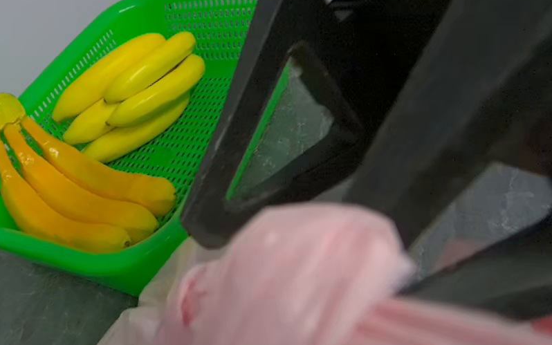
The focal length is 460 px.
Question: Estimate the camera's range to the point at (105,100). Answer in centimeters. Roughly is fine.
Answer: 46cm.

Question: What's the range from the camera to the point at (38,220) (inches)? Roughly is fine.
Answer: 16in.

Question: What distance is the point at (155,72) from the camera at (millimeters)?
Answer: 477mm.

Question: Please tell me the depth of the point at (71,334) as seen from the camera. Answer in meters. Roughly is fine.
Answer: 0.36m.

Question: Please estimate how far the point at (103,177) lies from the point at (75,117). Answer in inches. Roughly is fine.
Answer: 3in.

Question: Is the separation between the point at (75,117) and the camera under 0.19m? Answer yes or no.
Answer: No.

